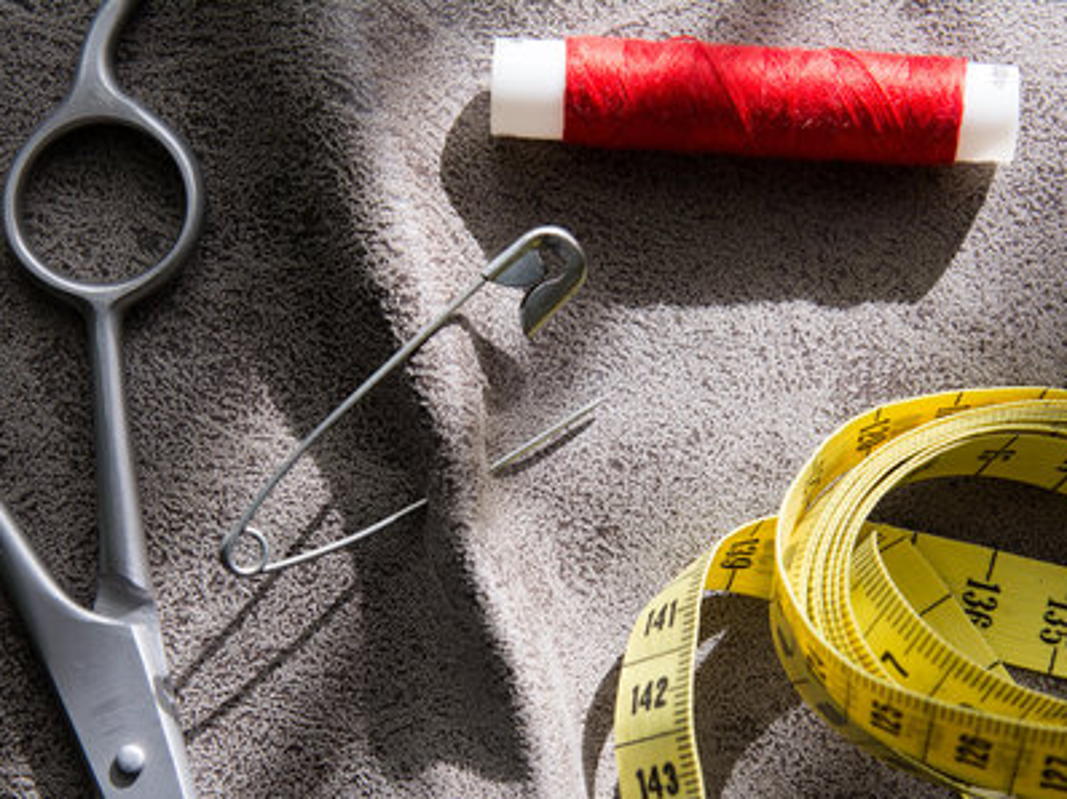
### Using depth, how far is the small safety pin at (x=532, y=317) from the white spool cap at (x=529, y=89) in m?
~0.029 metres

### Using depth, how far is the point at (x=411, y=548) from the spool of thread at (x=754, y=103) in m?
~0.067 metres

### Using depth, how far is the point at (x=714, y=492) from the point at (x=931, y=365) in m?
~0.031 metres

